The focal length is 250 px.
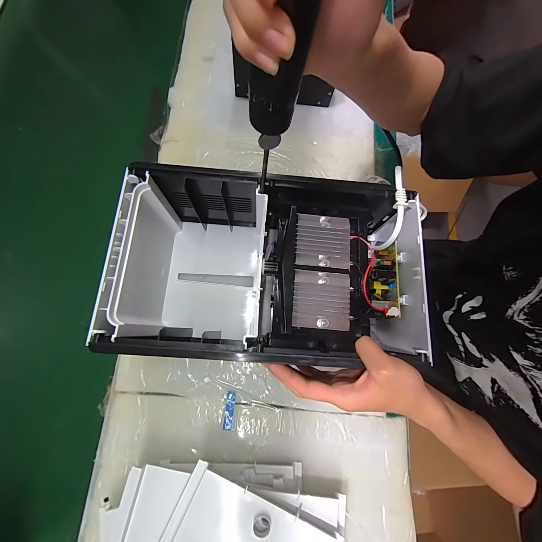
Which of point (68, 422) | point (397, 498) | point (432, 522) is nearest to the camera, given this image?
point (397, 498)

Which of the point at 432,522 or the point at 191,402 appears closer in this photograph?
the point at 191,402

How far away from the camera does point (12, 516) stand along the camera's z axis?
33.2 centimetres

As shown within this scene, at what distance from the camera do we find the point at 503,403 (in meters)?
0.256

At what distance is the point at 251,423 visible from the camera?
0.350 meters

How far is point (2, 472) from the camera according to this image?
35.2 cm

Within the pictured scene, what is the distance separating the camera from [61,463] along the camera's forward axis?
38.5 centimetres

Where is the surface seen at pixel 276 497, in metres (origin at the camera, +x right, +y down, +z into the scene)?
(0.006, 0.268, 0.291)

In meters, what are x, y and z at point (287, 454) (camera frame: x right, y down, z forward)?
(0.022, 0.255, 0.343)

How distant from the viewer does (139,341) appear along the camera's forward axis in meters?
0.243

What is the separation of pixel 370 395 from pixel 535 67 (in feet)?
1.014

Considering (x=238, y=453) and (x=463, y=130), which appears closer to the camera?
(x=463, y=130)

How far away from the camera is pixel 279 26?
0.118m

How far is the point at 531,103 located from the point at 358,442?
42.2cm

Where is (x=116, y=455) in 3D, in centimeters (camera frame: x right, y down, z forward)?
(-20.6, 24.6, 33.0)

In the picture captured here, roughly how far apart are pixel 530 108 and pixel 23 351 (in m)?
0.789

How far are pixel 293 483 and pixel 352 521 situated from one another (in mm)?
94

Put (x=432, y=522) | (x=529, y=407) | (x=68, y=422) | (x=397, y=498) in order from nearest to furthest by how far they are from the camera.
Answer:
(x=529, y=407) < (x=397, y=498) < (x=68, y=422) < (x=432, y=522)

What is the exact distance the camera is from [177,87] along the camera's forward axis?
1.573 feet

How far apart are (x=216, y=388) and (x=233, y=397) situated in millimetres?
28

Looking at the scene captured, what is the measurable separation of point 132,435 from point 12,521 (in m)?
0.191

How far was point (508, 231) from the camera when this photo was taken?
27.4cm

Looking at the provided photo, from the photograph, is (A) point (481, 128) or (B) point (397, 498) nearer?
(A) point (481, 128)
